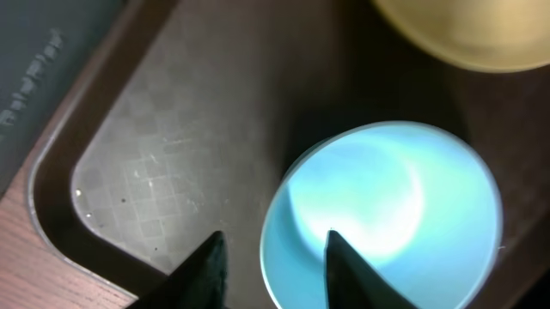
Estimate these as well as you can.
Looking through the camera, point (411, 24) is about 0.155 m away.
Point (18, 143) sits 0.141 m from the camera.
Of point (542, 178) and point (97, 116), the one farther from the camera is point (542, 178).
